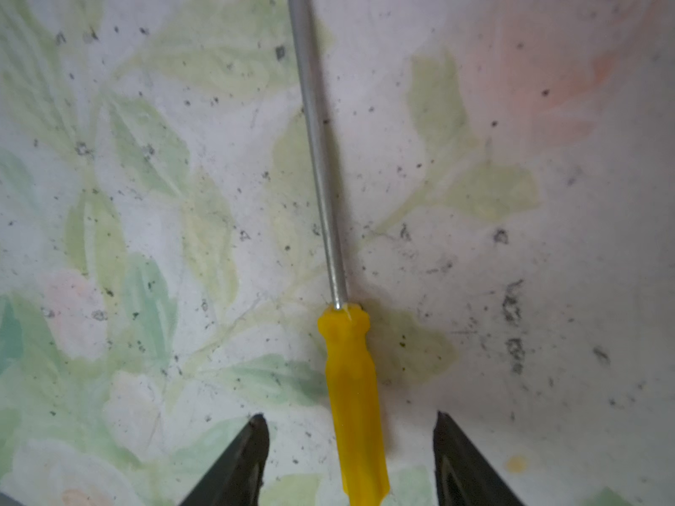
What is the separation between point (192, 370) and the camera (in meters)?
0.119

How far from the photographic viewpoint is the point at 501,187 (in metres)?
0.084

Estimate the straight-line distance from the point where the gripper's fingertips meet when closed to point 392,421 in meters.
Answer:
0.024

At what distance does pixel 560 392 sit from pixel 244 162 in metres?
0.131

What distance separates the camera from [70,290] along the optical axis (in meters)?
0.123

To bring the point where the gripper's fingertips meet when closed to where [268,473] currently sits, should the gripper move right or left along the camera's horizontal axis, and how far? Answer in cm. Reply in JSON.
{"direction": "left", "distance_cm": 3.4}

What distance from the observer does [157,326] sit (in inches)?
4.65

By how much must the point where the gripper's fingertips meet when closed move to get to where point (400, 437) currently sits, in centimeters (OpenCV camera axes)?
(2.2, 1.3, 1.5)

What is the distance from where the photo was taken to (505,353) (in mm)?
93

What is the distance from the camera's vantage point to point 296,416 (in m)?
0.114

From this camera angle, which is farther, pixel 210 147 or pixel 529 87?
pixel 210 147

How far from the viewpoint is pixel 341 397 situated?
93 millimetres

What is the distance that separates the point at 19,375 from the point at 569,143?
0.239 metres

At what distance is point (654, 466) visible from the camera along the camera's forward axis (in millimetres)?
90

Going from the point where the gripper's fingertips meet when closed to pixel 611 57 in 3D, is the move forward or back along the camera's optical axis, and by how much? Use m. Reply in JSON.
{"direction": "back", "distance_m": 0.019}

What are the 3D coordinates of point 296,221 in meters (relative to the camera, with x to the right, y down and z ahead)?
(-0.014, -0.010, 0.098)

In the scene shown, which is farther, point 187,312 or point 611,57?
point 187,312

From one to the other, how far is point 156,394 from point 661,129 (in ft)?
0.644

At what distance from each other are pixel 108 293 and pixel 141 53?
85 mm

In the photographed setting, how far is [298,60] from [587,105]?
8.3 cm

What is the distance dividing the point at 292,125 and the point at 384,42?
3.5cm

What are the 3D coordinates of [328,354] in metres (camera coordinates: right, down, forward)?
(-0.003, 0.033, 0.096)

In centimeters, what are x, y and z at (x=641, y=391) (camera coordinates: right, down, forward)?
(10.1, 4.3, 8.7)

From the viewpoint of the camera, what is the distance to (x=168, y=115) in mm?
100
